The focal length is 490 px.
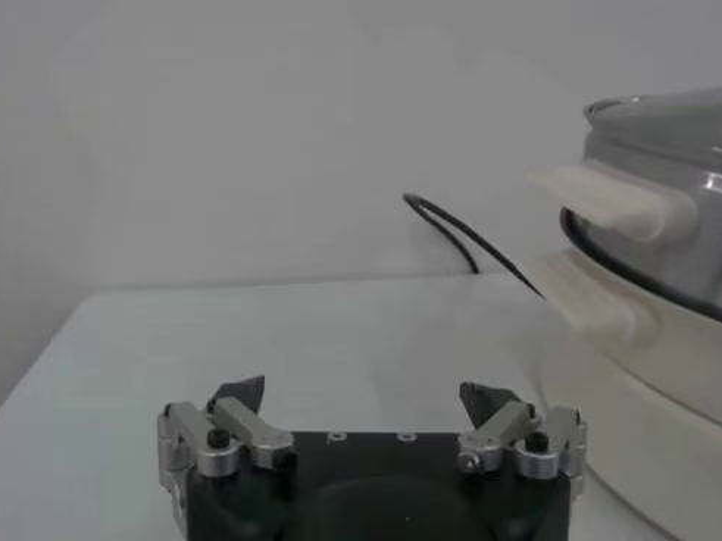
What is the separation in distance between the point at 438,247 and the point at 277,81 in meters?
0.257

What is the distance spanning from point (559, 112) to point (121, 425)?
514 mm

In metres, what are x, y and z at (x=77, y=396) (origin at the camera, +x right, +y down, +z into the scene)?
(-0.227, 0.100, 0.372)

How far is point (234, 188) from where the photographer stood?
50.8 centimetres

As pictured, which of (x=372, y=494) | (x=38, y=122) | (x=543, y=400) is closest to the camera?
(x=372, y=494)

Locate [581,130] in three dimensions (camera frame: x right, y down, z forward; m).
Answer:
(0.241, -0.154, 0.540)

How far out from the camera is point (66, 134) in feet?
1.511

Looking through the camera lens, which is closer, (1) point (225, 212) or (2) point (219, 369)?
(2) point (219, 369)

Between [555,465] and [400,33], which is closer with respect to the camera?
[555,465]

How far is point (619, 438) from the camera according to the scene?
0.296m

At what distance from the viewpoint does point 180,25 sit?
0.437 m

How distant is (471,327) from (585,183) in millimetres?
254

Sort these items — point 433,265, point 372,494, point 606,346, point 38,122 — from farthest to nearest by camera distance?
1. point 433,265
2. point 38,122
3. point 606,346
4. point 372,494

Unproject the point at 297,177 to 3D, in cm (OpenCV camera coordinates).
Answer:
(-6.8, -9.9, 51.5)

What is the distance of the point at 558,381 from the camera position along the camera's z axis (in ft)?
1.182

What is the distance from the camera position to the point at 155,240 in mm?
517

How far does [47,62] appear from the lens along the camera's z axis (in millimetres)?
432

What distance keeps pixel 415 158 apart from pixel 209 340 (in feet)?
0.934

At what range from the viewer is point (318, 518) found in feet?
0.407

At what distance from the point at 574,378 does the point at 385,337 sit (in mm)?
178

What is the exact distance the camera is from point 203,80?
46.0 cm

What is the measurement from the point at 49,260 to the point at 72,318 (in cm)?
7.8
